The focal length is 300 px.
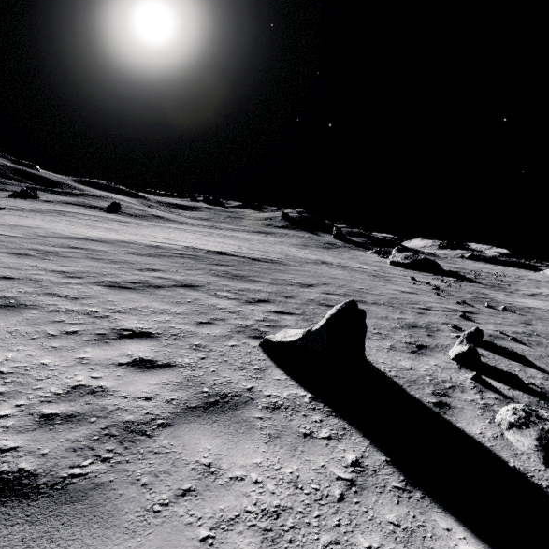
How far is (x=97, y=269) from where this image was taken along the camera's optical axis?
877 centimetres

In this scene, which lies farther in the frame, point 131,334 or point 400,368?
point 400,368

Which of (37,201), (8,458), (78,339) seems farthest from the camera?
(37,201)

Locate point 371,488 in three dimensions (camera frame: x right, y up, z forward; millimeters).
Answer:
(791, -1741, 2438)

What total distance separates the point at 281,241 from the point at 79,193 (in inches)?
1489

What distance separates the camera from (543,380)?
5.89 m

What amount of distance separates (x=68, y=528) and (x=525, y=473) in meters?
3.91

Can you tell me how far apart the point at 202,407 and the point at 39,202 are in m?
43.9

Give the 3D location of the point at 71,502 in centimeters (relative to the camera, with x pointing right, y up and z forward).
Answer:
(-127, -143, 192)

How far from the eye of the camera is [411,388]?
14.7ft

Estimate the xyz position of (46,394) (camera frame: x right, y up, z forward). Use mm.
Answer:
(-2169, -1138, 2914)

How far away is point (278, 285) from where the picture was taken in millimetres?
11108

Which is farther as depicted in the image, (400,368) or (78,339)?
(400,368)

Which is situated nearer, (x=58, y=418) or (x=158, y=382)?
(x=58, y=418)

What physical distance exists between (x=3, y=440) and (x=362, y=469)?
9.35 feet

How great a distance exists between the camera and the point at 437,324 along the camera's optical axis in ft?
30.3

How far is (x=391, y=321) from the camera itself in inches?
341

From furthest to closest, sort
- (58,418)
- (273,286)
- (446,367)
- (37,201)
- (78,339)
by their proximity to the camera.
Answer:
(37,201)
(273,286)
(446,367)
(78,339)
(58,418)

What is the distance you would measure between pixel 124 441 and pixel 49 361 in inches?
68.1

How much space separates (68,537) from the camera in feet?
5.65

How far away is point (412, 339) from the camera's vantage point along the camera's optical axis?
23.7 ft

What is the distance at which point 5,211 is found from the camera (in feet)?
68.4

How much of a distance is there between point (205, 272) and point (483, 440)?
951 centimetres
